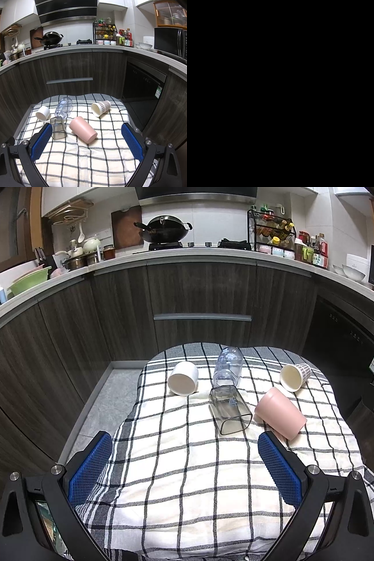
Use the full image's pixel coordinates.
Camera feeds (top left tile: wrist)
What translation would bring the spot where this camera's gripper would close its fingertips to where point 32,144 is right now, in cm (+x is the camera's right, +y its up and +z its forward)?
(-4.9, -0.3, -6.8)

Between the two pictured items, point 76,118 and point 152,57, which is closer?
point 76,118

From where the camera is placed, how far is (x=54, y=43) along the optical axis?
3.307ft

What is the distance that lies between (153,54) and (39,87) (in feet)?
4.19

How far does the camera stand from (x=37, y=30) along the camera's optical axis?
39.93 inches

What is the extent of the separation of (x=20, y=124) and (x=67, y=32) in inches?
61.16

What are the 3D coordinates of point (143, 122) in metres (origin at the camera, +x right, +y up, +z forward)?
(0.466, -0.253, 0.682)

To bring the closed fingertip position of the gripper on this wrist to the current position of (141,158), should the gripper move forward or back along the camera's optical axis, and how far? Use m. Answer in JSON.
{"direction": "back", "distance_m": 0.072}

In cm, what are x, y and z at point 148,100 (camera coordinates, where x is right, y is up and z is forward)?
(45.3, -5.3, 62.3)

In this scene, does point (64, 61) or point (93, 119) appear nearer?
point (93, 119)

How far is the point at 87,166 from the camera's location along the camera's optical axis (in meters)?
0.23

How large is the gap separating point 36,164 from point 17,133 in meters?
0.91

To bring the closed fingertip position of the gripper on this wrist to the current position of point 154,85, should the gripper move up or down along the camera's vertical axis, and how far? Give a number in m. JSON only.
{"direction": "up", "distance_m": 0.112}

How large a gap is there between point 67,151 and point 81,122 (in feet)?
0.44

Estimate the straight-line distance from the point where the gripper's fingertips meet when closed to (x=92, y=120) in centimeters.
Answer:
32.1

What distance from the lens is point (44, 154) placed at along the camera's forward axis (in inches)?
9.97

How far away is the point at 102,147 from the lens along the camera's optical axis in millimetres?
303

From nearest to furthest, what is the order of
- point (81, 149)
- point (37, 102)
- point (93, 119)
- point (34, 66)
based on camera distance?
point (81, 149)
point (93, 119)
point (34, 66)
point (37, 102)

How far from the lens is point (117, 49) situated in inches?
35.35

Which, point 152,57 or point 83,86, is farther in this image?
point 83,86

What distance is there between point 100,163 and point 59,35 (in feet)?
4.28

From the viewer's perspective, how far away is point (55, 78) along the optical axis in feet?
3.29

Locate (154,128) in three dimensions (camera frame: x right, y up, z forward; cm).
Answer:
(48.0, -25.8, 52.0)

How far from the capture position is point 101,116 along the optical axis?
0.46 meters

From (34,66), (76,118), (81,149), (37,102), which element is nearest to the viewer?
(81,149)

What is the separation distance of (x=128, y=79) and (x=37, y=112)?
3.115 feet

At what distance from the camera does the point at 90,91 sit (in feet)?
3.77
